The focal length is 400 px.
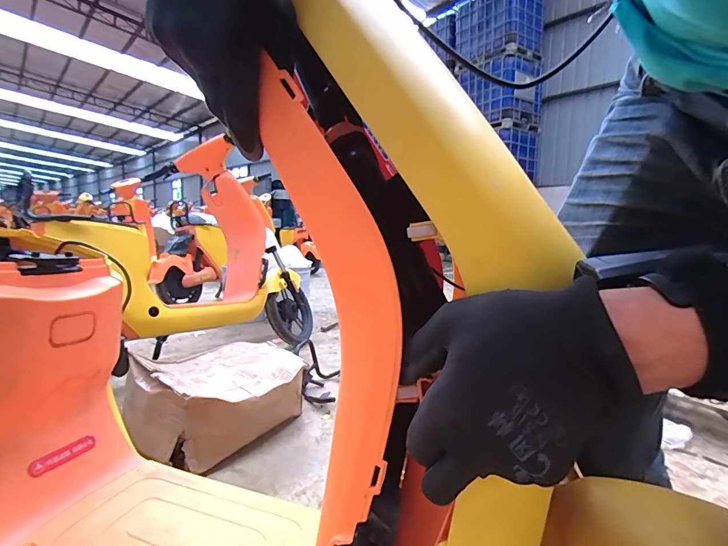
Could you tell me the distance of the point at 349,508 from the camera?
0.850ft

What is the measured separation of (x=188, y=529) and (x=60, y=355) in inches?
10.60

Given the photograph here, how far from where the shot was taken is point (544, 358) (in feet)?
0.610

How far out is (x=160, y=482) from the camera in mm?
564

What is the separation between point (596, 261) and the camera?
0.247m

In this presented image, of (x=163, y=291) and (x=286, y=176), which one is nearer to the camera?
(x=286, y=176)

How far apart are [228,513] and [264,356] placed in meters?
0.686

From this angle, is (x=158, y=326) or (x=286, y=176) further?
(x=158, y=326)

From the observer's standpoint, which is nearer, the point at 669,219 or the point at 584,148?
the point at 669,219

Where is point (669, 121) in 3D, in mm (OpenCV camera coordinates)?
(260, -129, 337)

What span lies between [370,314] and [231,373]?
0.961 m

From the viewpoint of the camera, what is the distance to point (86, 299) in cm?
51.7

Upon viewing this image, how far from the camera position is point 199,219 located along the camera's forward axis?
7.133 ft

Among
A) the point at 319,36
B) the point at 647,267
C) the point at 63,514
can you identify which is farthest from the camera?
the point at 63,514

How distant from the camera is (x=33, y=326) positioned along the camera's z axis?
46.0cm

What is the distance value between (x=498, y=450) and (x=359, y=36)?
265 millimetres

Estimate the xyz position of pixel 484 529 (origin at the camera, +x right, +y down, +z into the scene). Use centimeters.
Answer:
(7.7, 16.3, 25.2)

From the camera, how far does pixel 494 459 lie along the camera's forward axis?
0.637 ft

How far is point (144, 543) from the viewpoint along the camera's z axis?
460 mm

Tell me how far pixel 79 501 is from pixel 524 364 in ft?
1.961

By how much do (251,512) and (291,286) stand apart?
4.268 feet

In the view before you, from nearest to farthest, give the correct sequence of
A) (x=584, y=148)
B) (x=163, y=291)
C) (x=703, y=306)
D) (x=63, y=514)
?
(x=703, y=306)
(x=63, y=514)
(x=584, y=148)
(x=163, y=291)

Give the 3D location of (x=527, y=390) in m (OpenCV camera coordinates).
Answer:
(0.078, 0.056, 0.187)
